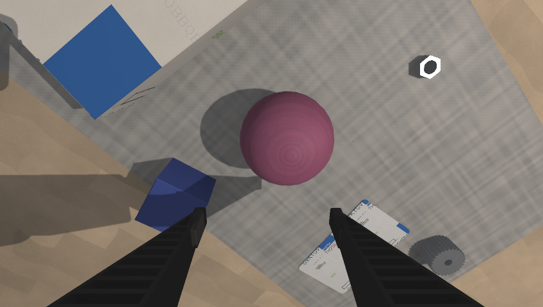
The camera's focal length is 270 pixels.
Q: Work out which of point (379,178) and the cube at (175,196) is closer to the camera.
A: The cube at (175,196)
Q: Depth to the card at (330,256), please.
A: 23.3 cm
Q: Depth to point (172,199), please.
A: 16.9 cm
